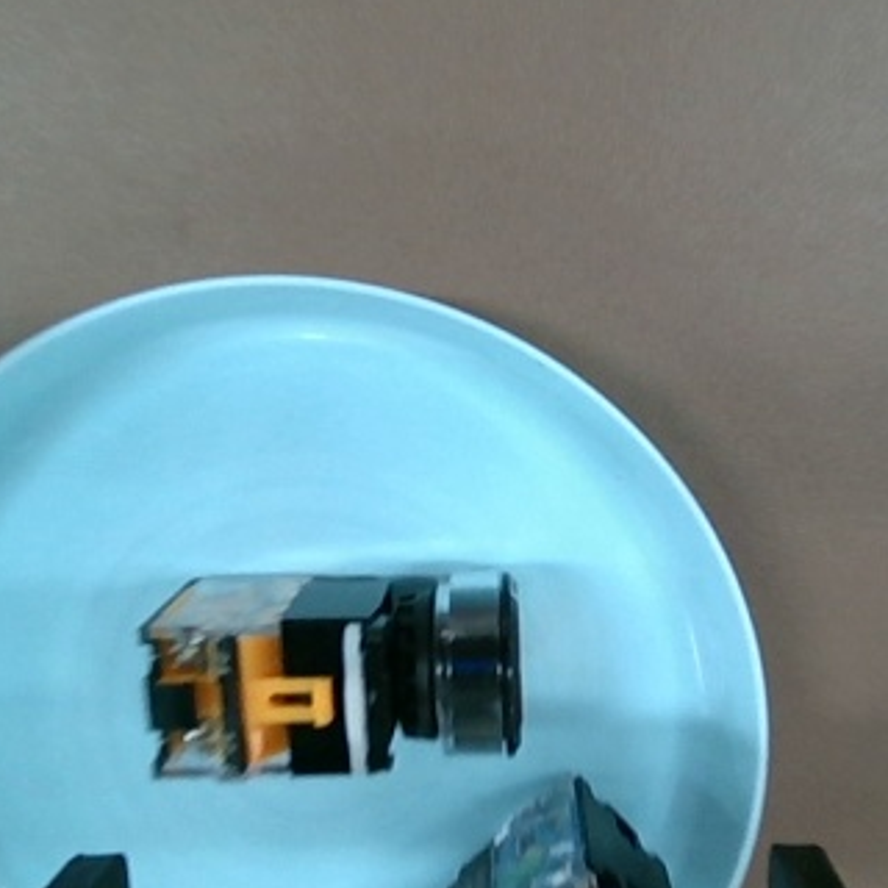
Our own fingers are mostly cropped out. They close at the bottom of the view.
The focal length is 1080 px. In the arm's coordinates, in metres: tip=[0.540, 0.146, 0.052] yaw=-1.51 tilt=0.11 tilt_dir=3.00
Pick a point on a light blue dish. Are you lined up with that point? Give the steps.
Light blue dish: pixel (253, 423)
Spot straight below the gripper: (472, 769)
Gap right in the image ≈ -0.044 m
Gap up in the image ≈ 0.060 m
Image right, in the arm's axes = (cos(yaw), sin(yaw)) = (cos(-1.51), sin(-1.51)) = (0.061, -0.998)
Image up, in the arm's axes = (-sin(yaw), cos(yaw)) = (0.998, 0.061)
Move = gap right · image right + gap up · image up = -0.044 · (0.061, -0.998) + 0.060 · (0.998, 0.061) = (0.057, 0.048) m
Target = tip + move = (0.540, 0.146) + (0.057, 0.048) = (0.597, 0.194) m
Length of the move = √(0.057² + 0.048²) = 0.075 m
Lined up (within 0.02 m)? 0.075 ≥ 0.02, so no
